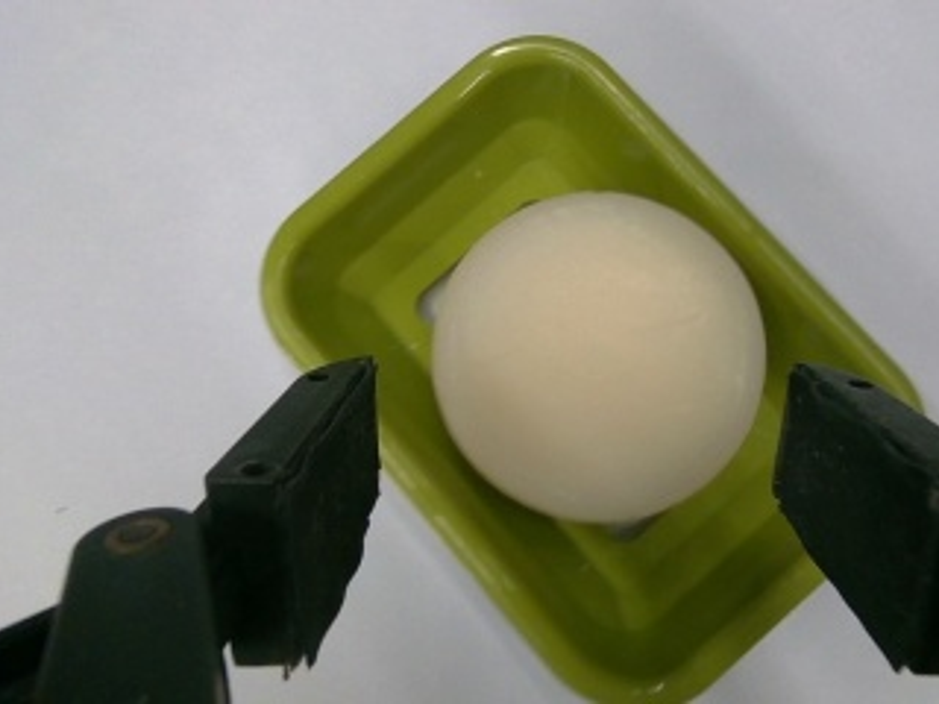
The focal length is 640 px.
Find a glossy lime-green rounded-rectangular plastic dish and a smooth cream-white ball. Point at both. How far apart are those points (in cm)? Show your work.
Glossy lime-green rounded-rectangular plastic dish: at (335, 236), depth ≈ 14.2 cm
Smooth cream-white ball: at (600, 356), depth ≈ 12.2 cm
Gap in the image plane ≈ 6.2 cm
Depth gap = 14.2 - 12.2 = 2.0 cm
Total distance = √(gap in the image plane² + depth gap²) = √(6.2² + 2.0²) = 6.5 cm
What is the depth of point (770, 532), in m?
0.138
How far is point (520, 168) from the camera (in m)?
0.163
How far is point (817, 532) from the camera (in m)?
0.089
